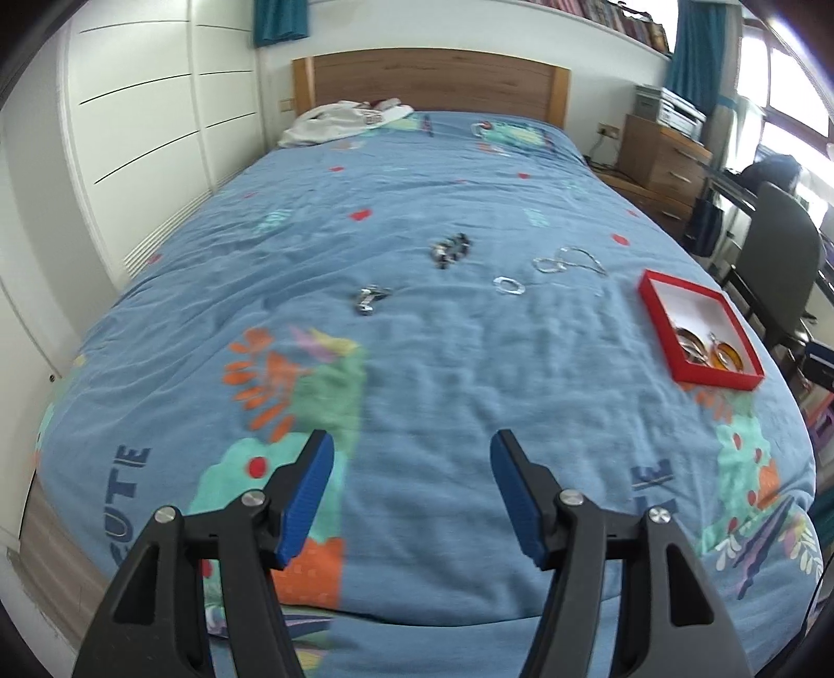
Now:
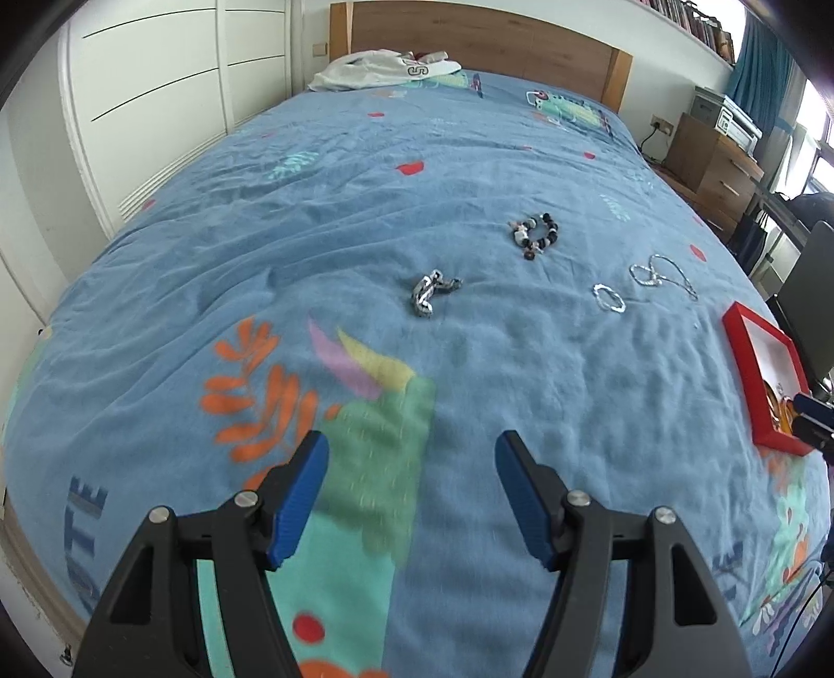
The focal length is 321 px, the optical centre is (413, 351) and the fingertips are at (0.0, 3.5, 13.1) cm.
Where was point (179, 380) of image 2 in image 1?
[206, 369]
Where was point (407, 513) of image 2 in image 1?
[353, 424]
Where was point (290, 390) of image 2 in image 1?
[281, 364]
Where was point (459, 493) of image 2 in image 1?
[386, 411]
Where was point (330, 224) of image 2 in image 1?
[302, 263]
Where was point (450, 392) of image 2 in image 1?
[379, 354]
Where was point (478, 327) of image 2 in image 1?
[399, 316]
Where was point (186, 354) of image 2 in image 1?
[210, 354]
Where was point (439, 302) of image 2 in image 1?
[376, 304]
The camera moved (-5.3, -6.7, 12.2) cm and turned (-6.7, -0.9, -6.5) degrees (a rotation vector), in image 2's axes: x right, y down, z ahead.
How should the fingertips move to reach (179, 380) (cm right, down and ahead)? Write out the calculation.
Same point in image 1: (206, 369)
Lens distortion: too large to triangulate
Estimated depth ≈ 20.2 cm
Right of the camera ≈ -18.4 cm
Down from the camera ≈ 2.3 cm
From the fingertips = (right, down, depth) - fingertips = (-18.4, 2.3, 20.2) - (0.0, 3.5, 13.1) = (-18.4, -1.2, 7.1) cm
Between the fingers? no
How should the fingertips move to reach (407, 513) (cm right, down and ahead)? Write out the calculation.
Same point in image 1: (353, 424)
Lens distortion: too large to triangulate
Estimated depth ≈ 17.1 cm
Right of the camera ≈ -0.3 cm
Down from the camera ≈ 9.5 cm
From the fingertips = (right, down, depth) - fingertips = (-0.3, 9.5, 17.1) - (0.0, 3.5, 13.1) = (-0.3, 6.0, 4.0) cm
Between the fingers? no
